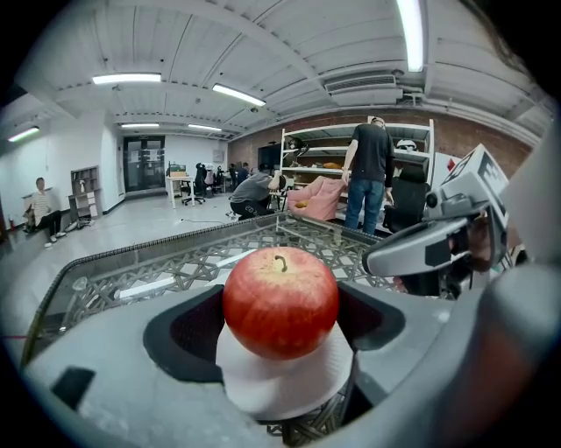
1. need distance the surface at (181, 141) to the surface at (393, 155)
7.1 meters
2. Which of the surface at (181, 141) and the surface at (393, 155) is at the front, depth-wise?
the surface at (393, 155)
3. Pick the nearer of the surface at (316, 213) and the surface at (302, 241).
the surface at (302, 241)
